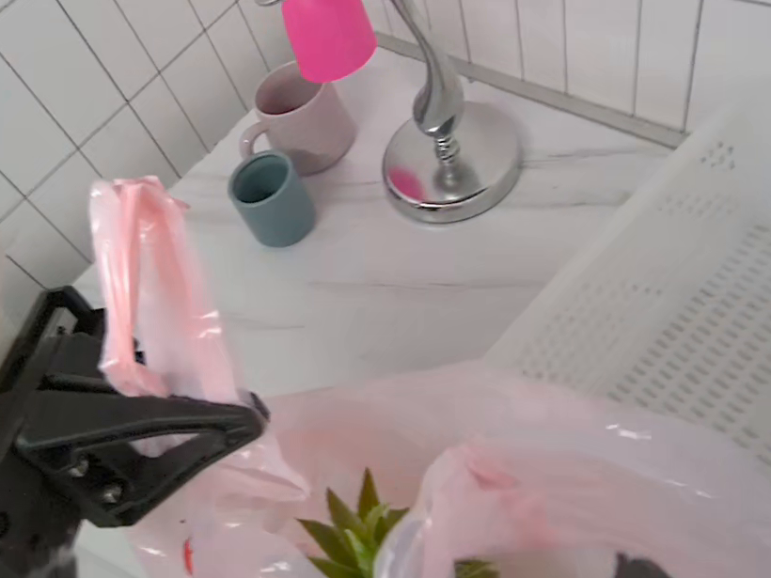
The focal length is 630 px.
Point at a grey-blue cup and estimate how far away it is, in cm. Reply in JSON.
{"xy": [267, 191], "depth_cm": 69.3}
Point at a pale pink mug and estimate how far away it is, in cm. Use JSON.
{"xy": [311, 129], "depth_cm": 70.6}
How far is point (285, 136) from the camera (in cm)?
70.3
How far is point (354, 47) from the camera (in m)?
0.609
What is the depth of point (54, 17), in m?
0.685
